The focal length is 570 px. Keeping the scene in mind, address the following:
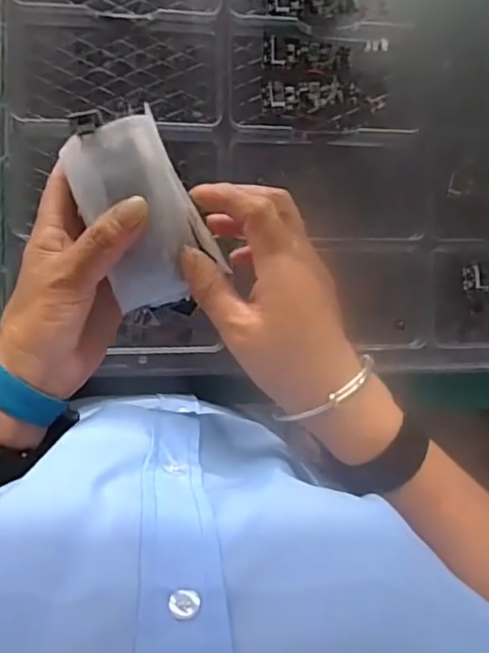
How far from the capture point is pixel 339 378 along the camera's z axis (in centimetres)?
31.3

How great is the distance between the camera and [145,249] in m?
0.312

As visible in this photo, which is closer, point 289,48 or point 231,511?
point 231,511

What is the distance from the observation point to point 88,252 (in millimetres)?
295

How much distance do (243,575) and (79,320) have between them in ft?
0.523

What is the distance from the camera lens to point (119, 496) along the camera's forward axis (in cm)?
25.7

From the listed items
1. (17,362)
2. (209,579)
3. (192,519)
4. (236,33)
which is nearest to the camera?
(209,579)

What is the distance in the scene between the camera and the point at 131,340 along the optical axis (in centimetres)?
49.2

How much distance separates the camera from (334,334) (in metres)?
0.315

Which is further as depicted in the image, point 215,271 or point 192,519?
point 215,271

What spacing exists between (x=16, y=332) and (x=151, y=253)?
0.083m

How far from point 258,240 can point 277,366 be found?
0.068 m

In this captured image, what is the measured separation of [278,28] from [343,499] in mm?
406

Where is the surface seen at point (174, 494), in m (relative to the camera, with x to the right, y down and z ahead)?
(-0.033, 0.078, 0.268)

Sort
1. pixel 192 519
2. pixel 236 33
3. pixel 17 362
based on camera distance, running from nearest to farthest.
pixel 192 519 → pixel 17 362 → pixel 236 33

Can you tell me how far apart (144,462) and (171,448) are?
28 millimetres

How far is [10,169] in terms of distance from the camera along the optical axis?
462mm

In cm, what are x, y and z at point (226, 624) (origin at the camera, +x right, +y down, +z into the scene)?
(-0.7, 10.3, 20.2)

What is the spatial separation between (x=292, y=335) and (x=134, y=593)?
145mm

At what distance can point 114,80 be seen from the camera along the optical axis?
489mm

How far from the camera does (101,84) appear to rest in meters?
0.488

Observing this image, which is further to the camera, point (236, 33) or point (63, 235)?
point (236, 33)

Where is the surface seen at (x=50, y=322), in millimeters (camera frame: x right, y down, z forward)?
(-103, -3, 302)
